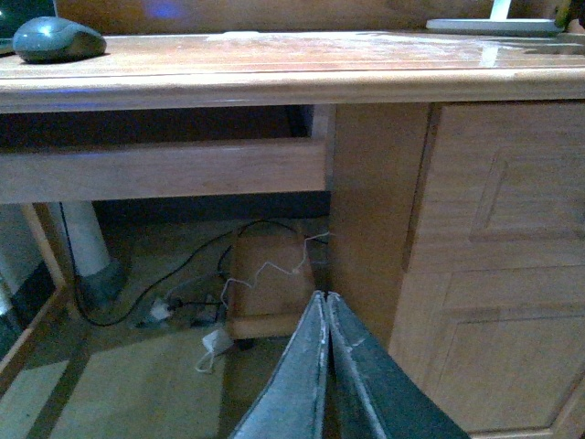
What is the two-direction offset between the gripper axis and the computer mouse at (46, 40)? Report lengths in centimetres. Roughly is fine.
left: 25 cm and up: 5 cm
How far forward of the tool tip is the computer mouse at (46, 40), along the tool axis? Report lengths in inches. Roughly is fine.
13 in
